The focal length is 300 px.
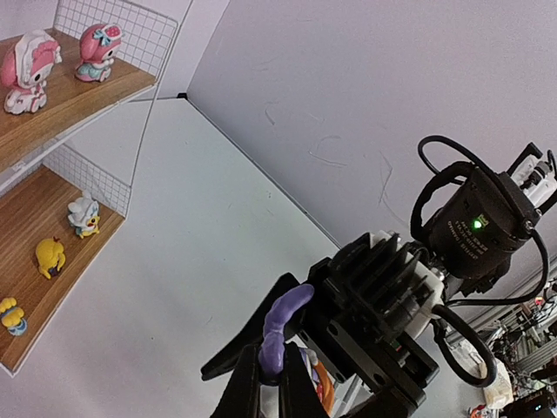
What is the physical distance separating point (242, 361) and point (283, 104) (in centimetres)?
71.1

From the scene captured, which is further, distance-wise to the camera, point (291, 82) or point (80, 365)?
point (291, 82)

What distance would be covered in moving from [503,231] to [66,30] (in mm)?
487

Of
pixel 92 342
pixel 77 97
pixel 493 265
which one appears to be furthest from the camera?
pixel 92 342

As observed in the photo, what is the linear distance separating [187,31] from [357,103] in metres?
0.493

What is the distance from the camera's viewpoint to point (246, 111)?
78.6cm

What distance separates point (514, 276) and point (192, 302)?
2.264 ft

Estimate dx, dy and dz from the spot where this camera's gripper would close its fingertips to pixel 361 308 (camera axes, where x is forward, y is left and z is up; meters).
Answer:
(0.062, -0.052, -0.006)

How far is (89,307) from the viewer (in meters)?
0.323

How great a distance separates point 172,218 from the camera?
1.663ft

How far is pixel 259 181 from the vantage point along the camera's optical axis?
28.41 inches

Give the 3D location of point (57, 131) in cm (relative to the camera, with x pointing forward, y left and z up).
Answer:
(18.1, 16.1, 5.6)

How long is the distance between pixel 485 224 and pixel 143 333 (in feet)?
1.274

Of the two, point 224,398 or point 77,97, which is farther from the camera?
point 77,97

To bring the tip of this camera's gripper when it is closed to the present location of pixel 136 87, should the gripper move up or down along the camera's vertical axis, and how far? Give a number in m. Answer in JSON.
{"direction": "up", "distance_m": 0.175}

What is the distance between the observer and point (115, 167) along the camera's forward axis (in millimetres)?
516

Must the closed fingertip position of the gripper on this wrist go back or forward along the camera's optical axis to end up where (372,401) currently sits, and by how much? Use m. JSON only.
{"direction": "forward", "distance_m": 0.030}

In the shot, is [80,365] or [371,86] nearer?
[80,365]

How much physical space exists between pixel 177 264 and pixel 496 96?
0.681 meters

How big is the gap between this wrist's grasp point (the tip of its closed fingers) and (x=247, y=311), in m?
0.380

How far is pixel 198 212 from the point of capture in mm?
551

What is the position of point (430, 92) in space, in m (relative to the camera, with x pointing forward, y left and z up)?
(0.530, -0.335, 0.234)

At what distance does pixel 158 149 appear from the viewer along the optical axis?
619 mm

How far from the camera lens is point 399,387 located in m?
0.124

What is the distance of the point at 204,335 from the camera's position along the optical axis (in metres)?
0.385

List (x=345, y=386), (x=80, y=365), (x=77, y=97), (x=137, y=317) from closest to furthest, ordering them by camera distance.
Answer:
1. (x=77, y=97)
2. (x=80, y=365)
3. (x=137, y=317)
4. (x=345, y=386)

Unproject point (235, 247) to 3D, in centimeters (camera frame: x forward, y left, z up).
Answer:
(53.6, 6.4, -7.9)
